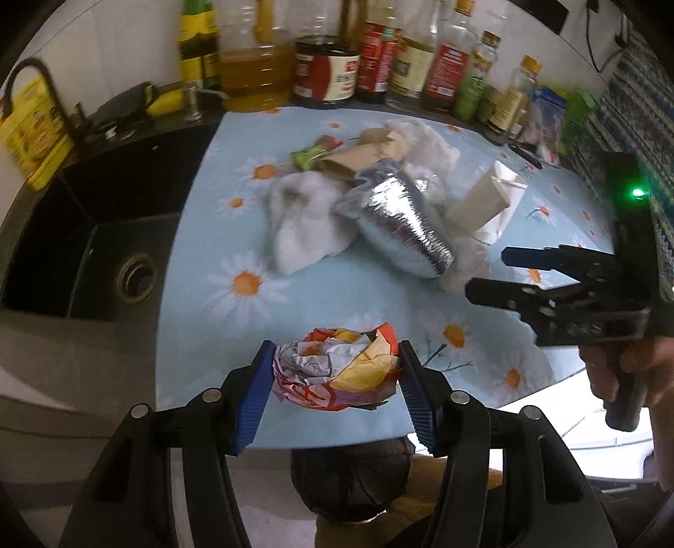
Which one is more distant from the lens: the crumpled red-and-yellow wrapper @ 337,368 or the surface at 319,175?
the surface at 319,175
Distance of the surface at 361,487 from the lens?
around 44.5 centimetres
Tell me if the surface at 543,208 is farther away than the surface at 480,414. True or false?
true
The surface at 402,72 — depth?
around 30.0 centimetres
